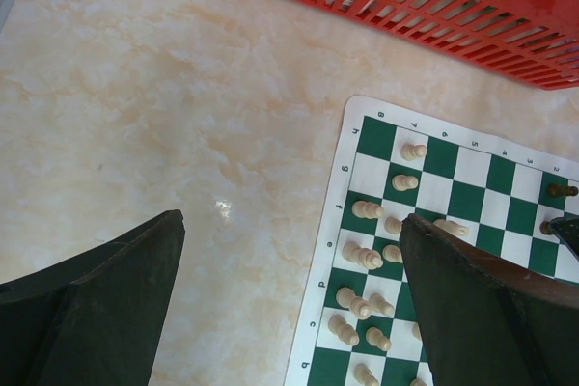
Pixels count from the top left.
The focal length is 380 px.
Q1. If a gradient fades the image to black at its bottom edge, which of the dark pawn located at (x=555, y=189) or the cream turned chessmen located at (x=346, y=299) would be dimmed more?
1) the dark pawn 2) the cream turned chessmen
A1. 2

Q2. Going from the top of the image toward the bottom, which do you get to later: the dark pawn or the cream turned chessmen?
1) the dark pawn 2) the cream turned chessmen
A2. 2

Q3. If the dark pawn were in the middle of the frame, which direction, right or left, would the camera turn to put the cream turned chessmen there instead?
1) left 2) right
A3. 1

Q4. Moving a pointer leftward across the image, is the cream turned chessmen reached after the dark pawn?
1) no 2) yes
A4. 2

